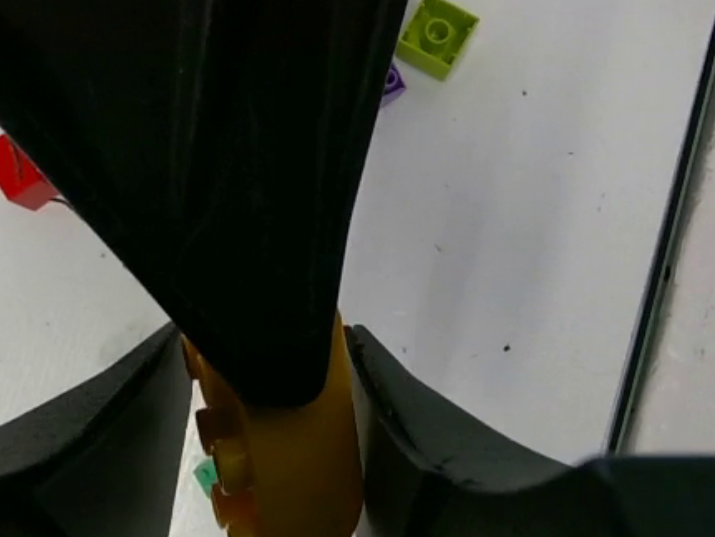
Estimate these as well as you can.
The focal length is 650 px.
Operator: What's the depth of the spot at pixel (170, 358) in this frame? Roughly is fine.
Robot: About 5in.
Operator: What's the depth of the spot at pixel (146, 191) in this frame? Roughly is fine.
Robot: About 3in.
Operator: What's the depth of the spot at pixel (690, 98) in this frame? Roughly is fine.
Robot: About 14in.
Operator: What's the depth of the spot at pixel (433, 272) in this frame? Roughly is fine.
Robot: About 14in.
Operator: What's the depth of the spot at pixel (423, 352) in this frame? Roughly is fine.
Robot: About 14in.
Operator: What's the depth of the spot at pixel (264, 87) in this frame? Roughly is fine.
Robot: About 3in.
